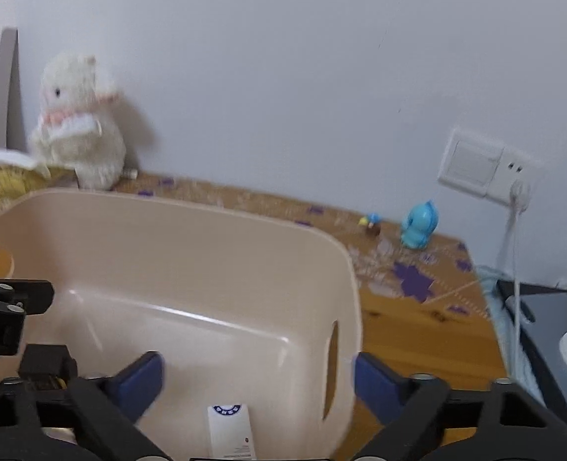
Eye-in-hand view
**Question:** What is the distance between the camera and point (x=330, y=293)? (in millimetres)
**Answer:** 276 mm

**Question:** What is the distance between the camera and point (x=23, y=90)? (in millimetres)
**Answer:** 563 mm

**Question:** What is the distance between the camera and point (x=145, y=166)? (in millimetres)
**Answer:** 615 mm

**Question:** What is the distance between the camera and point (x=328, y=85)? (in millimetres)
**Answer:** 505 mm

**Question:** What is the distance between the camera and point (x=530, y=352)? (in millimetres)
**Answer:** 431 mm

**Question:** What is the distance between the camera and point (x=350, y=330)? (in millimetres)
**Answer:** 210 mm

